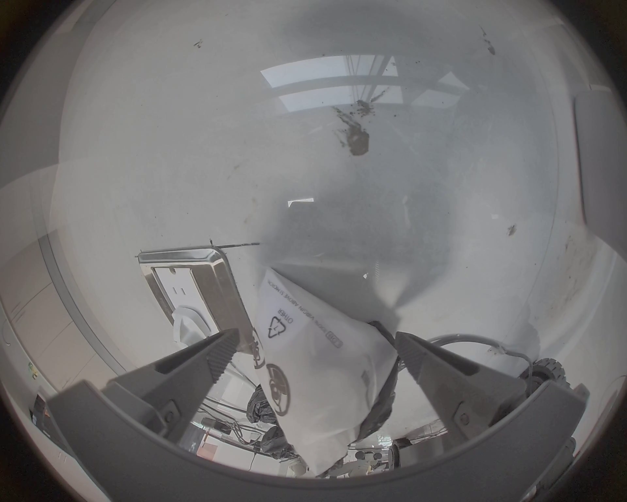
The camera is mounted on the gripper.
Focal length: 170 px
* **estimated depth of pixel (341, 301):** 0.113 metres
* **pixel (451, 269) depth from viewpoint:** 0.092 metres
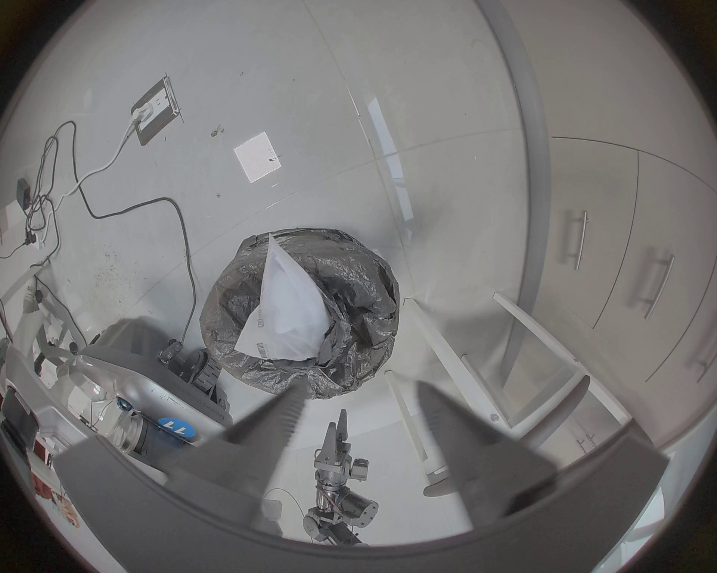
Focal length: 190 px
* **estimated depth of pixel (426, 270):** 0.507 metres
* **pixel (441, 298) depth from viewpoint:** 0.569 metres
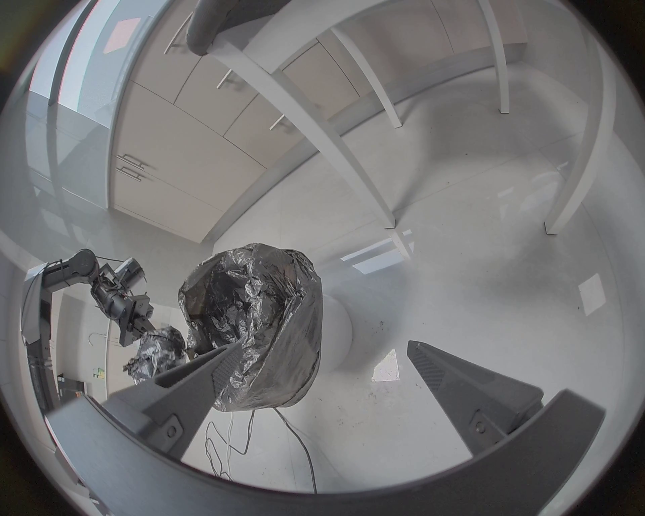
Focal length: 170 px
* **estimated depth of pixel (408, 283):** 0.315 metres
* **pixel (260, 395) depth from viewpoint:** 0.151 metres
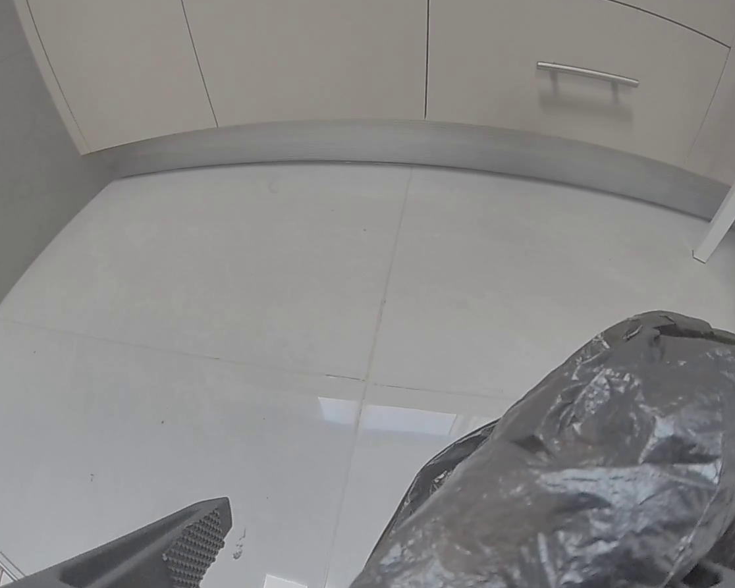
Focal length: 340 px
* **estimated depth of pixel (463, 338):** 0.368 metres
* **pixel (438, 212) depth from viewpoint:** 0.534 metres
